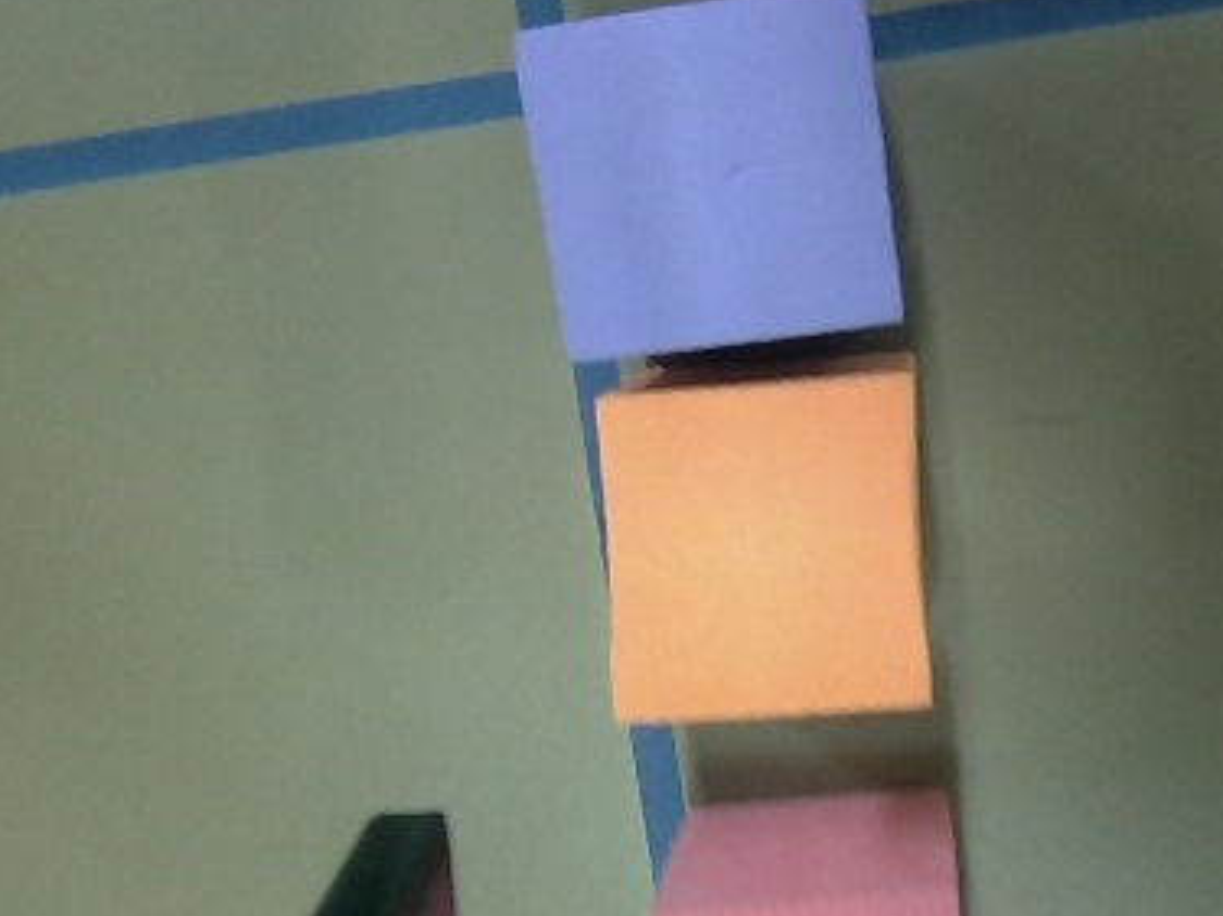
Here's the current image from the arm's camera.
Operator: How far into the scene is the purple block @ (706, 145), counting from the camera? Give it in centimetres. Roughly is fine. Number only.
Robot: 26
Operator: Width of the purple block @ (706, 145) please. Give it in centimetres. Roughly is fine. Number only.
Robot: 6
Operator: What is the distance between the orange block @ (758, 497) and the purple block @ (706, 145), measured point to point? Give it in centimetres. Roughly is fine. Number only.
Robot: 6
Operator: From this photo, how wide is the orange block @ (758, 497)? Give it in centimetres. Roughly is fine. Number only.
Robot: 6
